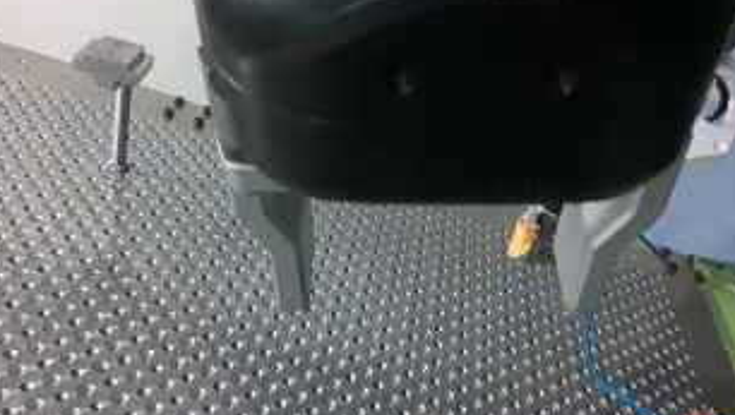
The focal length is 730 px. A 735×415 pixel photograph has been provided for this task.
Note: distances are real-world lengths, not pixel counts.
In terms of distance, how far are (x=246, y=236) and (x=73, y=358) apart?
7.25 inches

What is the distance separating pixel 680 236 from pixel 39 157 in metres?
0.647

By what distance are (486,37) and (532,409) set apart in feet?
1.563

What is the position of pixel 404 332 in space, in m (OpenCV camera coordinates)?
(0.028, 0.095, 0.547)

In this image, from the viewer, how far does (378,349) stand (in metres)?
0.524

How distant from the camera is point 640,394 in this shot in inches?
21.97

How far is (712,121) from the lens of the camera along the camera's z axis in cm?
35.4

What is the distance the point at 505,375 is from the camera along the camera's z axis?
537 mm

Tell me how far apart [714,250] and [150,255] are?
589 millimetres

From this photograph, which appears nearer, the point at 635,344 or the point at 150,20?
the point at 635,344

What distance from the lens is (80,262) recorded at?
20.42 inches

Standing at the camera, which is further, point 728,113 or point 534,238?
point 534,238

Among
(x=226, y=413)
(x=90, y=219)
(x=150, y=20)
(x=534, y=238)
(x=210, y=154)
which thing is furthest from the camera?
(x=150, y=20)

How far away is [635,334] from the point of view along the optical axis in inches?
24.69

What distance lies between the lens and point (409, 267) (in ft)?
2.039

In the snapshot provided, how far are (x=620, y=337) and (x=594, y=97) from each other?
1.907ft

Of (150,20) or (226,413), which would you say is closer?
(226,413)

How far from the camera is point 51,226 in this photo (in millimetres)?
541

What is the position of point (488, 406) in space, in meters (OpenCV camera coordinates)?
(0.085, 0.140, 0.503)

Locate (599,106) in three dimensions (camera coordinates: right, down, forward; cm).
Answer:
(2.6, -1.1, 8.3)

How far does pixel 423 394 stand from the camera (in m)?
0.496

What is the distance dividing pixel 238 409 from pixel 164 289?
11.9 centimetres

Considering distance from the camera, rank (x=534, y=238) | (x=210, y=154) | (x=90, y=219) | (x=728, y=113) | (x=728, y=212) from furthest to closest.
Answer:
(x=728, y=212) > (x=210, y=154) > (x=90, y=219) > (x=534, y=238) > (x=728, y=113)
